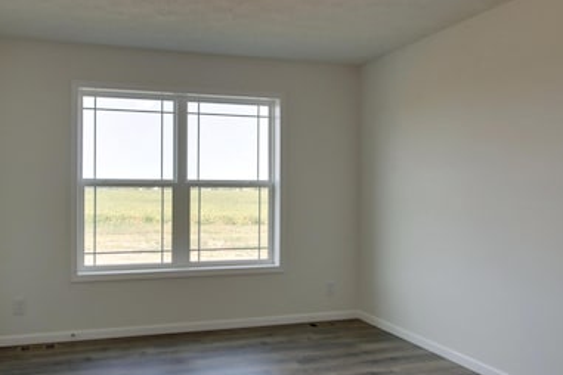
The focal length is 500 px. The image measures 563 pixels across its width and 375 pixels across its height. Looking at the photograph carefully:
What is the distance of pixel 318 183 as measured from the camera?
4.81 metres

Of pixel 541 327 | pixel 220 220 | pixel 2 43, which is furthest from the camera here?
pixel 220 220

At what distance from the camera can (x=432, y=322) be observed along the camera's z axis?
3.99 meters

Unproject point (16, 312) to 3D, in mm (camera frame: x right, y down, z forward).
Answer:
(-2120, 1000, 3839)

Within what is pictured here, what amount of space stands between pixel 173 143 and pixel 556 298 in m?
3.09

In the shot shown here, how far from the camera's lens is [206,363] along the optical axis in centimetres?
355

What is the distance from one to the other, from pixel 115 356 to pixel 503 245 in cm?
285

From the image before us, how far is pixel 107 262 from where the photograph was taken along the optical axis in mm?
4169

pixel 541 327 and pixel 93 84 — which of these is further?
pixel 93 84

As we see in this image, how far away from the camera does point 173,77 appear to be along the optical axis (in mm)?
4287

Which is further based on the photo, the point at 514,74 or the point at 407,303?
the point at 407,303

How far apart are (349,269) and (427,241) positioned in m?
1.08

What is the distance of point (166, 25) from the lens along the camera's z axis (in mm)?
3600

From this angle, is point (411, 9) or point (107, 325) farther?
point (107, 325)

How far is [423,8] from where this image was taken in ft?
11.1

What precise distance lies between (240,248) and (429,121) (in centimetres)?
199

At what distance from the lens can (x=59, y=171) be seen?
13.0 ft

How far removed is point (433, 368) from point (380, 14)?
251 centimetres

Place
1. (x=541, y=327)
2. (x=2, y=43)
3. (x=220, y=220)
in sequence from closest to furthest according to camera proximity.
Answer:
(x=541, y=327)
(x=2, y=43)
(x=220, y=220)

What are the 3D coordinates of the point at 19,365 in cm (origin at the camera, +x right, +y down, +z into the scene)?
(-186, 127, 340)

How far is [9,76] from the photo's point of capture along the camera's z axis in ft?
12.5

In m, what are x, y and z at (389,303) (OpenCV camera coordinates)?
(0.96, 1.04, 4.52)

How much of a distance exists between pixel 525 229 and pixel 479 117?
33.2 inches
